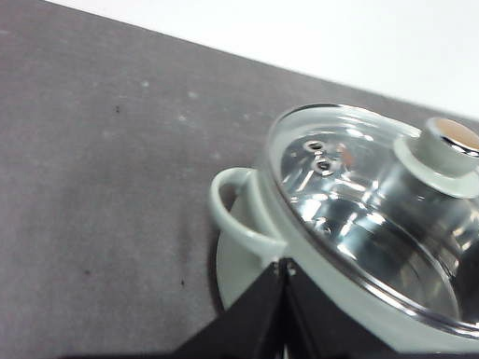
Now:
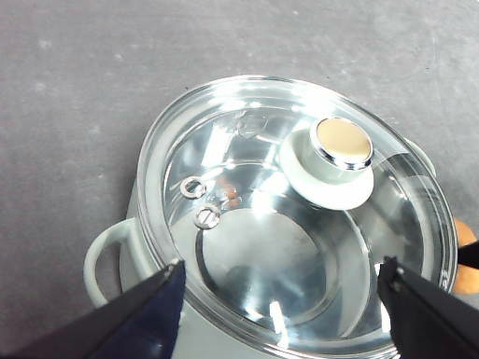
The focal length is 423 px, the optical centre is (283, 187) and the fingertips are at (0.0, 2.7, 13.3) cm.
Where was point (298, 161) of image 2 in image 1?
[413, 156]
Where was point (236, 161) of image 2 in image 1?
[339, 195]
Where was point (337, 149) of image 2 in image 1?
[455, 140]
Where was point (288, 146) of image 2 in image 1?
[403, 145]
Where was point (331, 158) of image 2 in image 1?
[449, 142]
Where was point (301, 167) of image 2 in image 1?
[416, 160]
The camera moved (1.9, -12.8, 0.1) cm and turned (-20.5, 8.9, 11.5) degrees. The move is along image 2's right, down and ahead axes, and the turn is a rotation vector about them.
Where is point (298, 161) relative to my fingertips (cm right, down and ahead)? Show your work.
Match in image 1: (413, 156)
Lens distortion: small
Corrected for the turn = (413, 156) rotated by (20.5, -8.9, -11.5) degrees = (328, -24)
Disparity in y = -24 − 161 = -185 px
Pixels from centre = -24 − 187 = -211 px
Depth = (focal length × move down − pixels from centre × move ahead) ÷ disparity = (423 × (-12.8) − (-211) × 0.1) ÷ (-185) = (-5414.4 − (-21.1)) ÷ (-185) = -5393.3 ÷ (-185) = 29.2 cm
Right of the camera = (x − centre x) × depth ÷ focal length = (298 − 283) × 29.2 ÷ 423 = 1.0 cm
Down from the camera = (y − centre y) × depth ÷ focal length = (161 − 187) × 29.2 ÷ 423 = -1.8 cm
Offset = (right, down, depth) − fingertips = (1.0, -1.8, 29.2) − (0.0, 2.7, 13.3) = (1.0, -4.5, 15.9) cm
Between the fingers? no
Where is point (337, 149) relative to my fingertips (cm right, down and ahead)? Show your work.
Match in image 1: (455, 140)
Lens distortion: small
Corrected for the turn = (455, 140) rotated by (20.5, -8.9, -11.5) degrees = (369, -51)
Disparity in y = -51 − 149 = -200 px
Pixels from centre = -51 − 187 = -238 px
Depth = (focal length × move down − pixels from centre × move ahead) ÷ disparity = (423 × (-12.8) − (-238) × 0.1) ÷ (-200) = (-5414.4 − (-23.8)) ÷ (-200) = -5390.6 ÷ (-200) = 27.0 cm
Right of the camera = (x − centre x) × depth ÷ focal length = (337 − 283) × 27.0 ÷ 423 = 3.4 cm
Down from the camera = (y − centre y) × depth ÷ focal length = (149 − 187) × 27.0 ÷ 423 = -2.4 cm
Offset = (right, down, depth) − fingertips = (3.4, -2.4, 27.0) − (0.0, 2.7, 13.3) = (3.4, -5.1, 13.7) cm
Between the fingers? no
